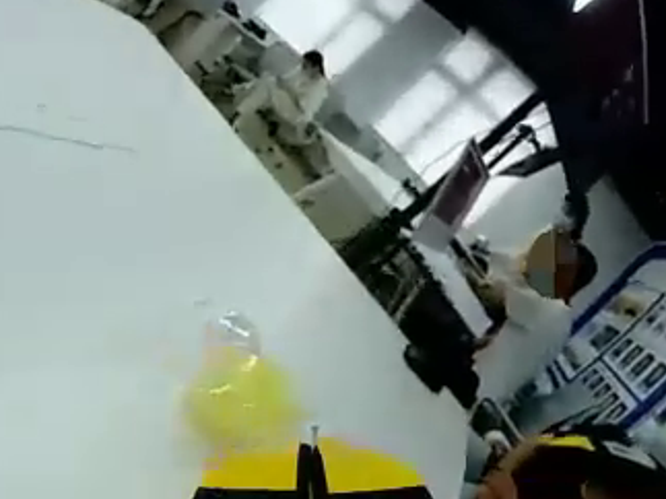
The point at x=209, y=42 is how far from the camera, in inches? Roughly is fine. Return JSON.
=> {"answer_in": 148}
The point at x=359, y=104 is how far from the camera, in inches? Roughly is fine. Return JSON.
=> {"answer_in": 184}
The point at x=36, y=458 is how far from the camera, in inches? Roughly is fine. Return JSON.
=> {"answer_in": 6}
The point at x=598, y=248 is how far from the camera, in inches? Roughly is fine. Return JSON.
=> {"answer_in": 156}
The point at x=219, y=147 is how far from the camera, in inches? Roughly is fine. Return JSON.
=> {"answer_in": 29}
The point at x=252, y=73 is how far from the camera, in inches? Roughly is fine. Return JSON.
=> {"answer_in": 173}
